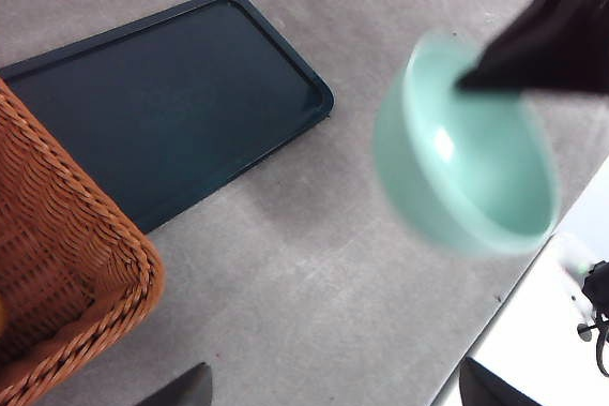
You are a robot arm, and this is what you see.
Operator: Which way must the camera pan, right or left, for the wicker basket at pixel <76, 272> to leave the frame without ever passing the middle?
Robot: right
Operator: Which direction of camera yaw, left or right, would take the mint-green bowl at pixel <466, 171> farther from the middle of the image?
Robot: left
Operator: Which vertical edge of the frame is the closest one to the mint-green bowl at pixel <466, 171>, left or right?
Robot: right
